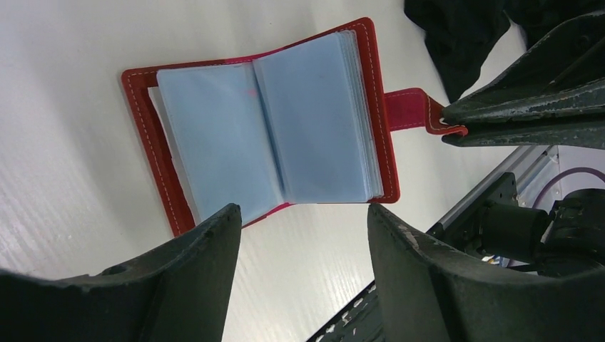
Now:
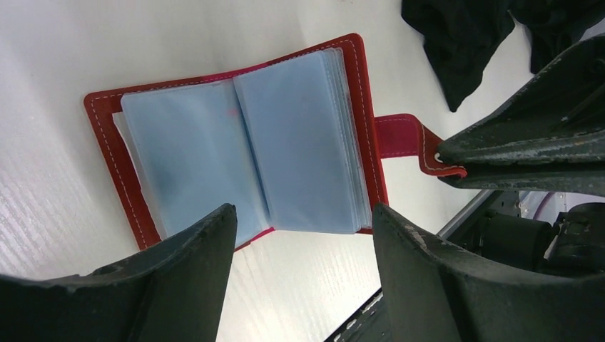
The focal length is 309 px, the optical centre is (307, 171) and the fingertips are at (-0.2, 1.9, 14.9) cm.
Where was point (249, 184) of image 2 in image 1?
[266, 161]
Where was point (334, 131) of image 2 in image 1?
[348, 105]
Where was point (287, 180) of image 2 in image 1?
[302, 155]
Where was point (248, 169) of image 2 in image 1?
[266, 146]
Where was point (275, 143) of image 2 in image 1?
[292, 119]
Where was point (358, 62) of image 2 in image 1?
[369, 43]
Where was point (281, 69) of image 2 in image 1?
[300, 49]
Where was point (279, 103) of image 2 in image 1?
[297, 81]
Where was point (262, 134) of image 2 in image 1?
[280, 111]
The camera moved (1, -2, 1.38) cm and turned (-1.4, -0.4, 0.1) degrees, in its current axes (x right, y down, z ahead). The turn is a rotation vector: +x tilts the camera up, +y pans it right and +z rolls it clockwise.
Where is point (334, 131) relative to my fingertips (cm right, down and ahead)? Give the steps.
Match in image 1: (348, 105)
Lens distortion: small
With the camera's turn undone = (348, 105) rotated by (1.4, 0.4, -0.1) degrees = (350, 97)
Disparity in y = 97 - 131 = -34 px
Pixels from centre = 97 - 171 = -74 px
Depth = (focal length × move down - pixels from centre × move ahead) / disparity = (309 × (-2) - (-74) × 1.38) / (-34) = (-618 - (-102.12)) / (-34) = -515.88 / (-34) = 15.2 cm
Right of the camera = (x - centre x) × depth / focal length = (334 - 307) × 15.2 / 309 = 1.3 cm
Down from the camera = (y - centre y) × depth / focal length = (131 - 171) × 15.2 / 309 = -2.0 cm
Offset = (right, down, depth) - fingertips = (1.3, -2.0, 15.2) - (-0.2, 1.9, 14.9) = (1.5, -3.9, 0.3) cm
Between the fingers? no
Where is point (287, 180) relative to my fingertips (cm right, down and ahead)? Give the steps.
Match in image 1: (302, 155)
Lens distortion: small
With the camera's turn undone = (302, 155) rotated by (1.4, 0.4, -0.1) degrees = (304, 147)
Disparity in y = 147 - 180 = -33 px
Pixels from centre = 147 - 171 = -24 px
Depth = (focal length × move down - pixels from centre × move ahead) / disparity = (309 × (-2) - (-24) × 1.38) / (-33) = (-618 - (-33.12)) / (-33) = -584.88 / (-33) = 17.7 cm
Right of the camera = (x - centre x) × depth / focal length = (287 - 307) × 17.7 / 309 = -1.1 cm
Down from the camera = (y - centre y) × depth / focal length = (180 - 171) × 17.7 / 309 = 0.5 cm
Offset = (right, down, depth) - fingertips = (-1.1, 0.5, 17.7) - (-0.2, 1.9, 14.9) = (-0.9, -1.4, 2.8) cm
Between the fingers? no
